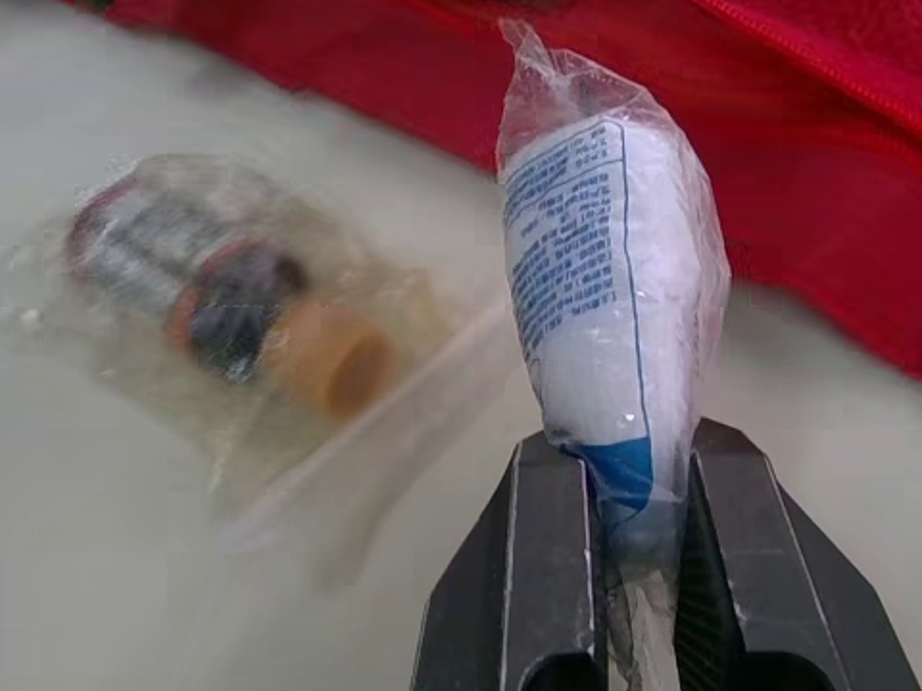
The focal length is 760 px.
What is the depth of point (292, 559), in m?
0.131
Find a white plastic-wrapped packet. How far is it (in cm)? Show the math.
Location: (218, 298)
Edge pixels: (77, 205), (416, 470)
Span in pixels = sqrt((416 - 77)^2 + (470 - 205)^2) = 430 px
True span: about 8.3 cm
Distance = focal length * true span / span in pixels = 760 * 8.3 / 430 = 14.7 cm
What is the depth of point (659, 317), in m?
0.079
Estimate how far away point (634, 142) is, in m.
0.088
